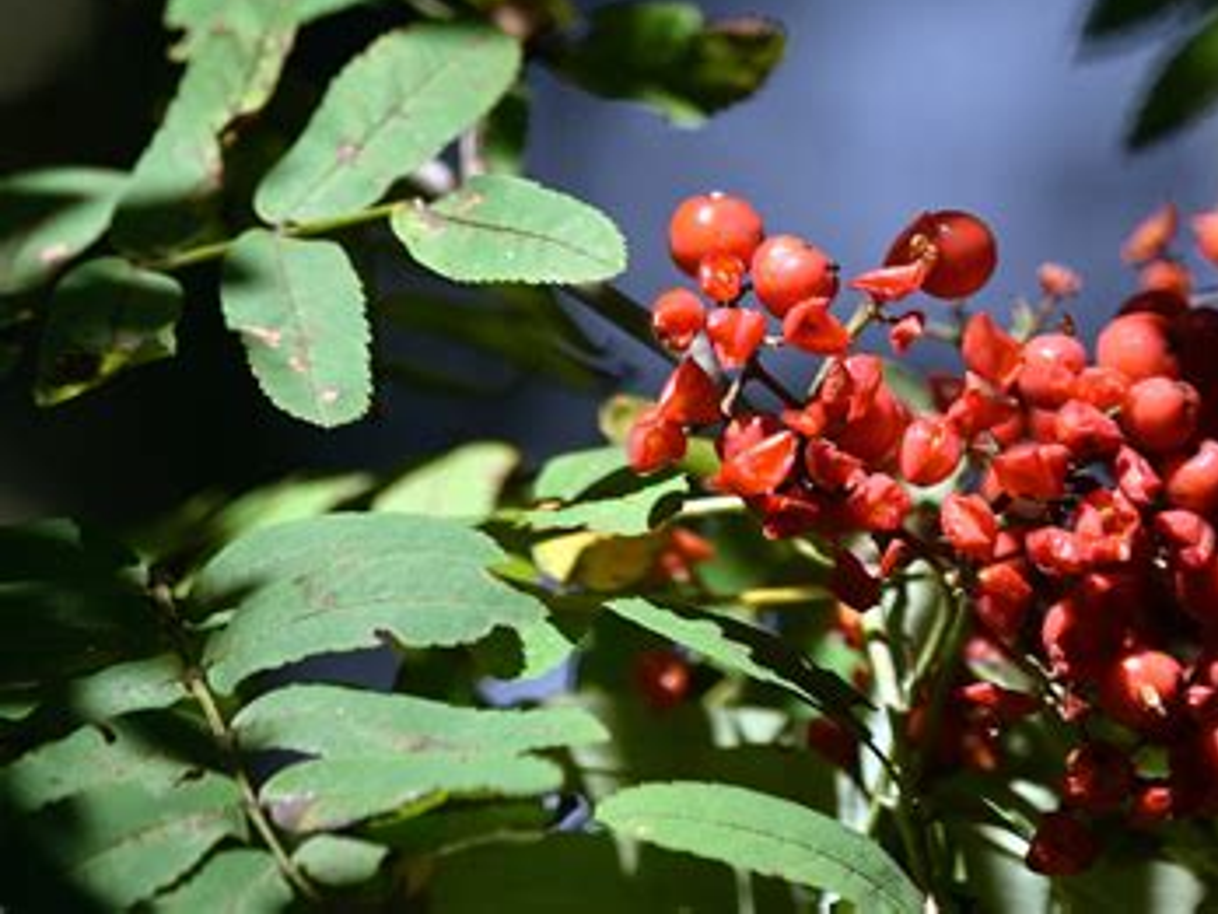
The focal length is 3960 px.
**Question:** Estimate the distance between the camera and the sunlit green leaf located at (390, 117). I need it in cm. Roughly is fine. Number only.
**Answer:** 40

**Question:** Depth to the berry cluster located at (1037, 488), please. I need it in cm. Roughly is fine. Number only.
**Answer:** 37

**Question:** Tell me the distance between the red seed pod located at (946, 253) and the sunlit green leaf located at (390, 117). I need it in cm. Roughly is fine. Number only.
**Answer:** 6

